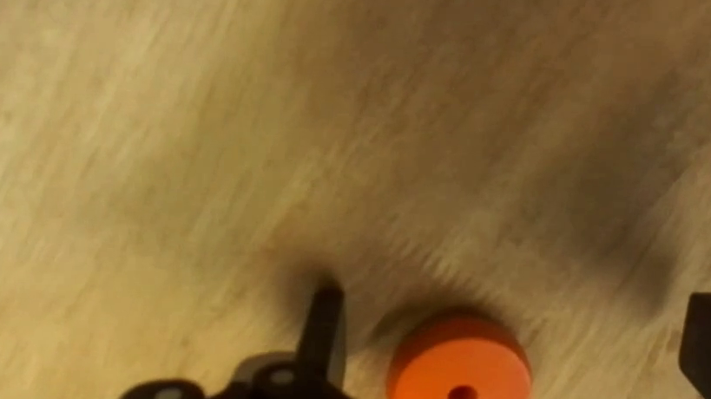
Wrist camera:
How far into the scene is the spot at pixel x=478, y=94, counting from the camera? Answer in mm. 140 mm.
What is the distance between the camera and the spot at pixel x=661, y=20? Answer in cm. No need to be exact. 14 cm.
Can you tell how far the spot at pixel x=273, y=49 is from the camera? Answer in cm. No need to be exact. 13 cm.
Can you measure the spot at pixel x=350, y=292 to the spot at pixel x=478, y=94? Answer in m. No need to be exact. 0.06 m.
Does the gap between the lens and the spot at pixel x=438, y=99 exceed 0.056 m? Yes.
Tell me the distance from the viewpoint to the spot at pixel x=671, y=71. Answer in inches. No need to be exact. 5 in.
